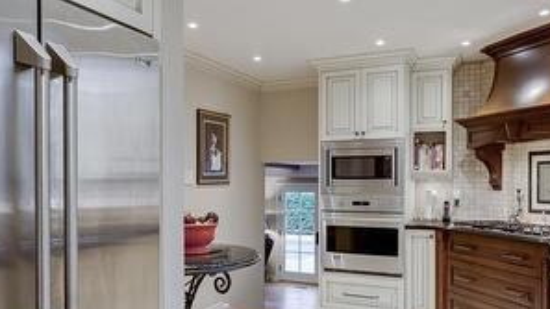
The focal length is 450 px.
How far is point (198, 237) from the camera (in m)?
2.000
